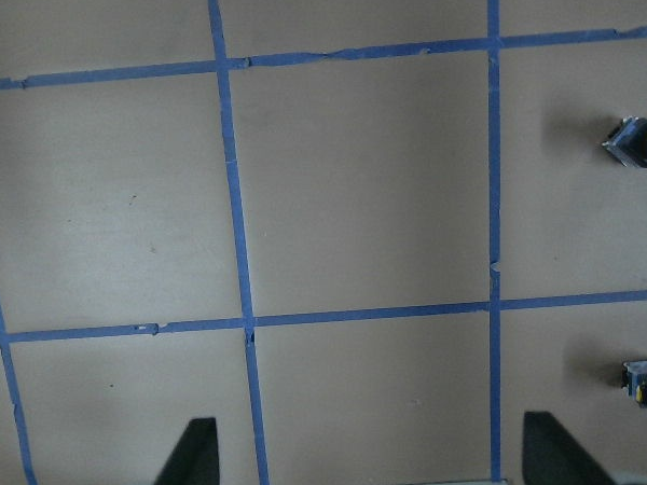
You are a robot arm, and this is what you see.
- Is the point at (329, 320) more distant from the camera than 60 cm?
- No
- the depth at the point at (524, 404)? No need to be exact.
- 50 cm
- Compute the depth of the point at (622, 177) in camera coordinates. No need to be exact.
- 46 cm
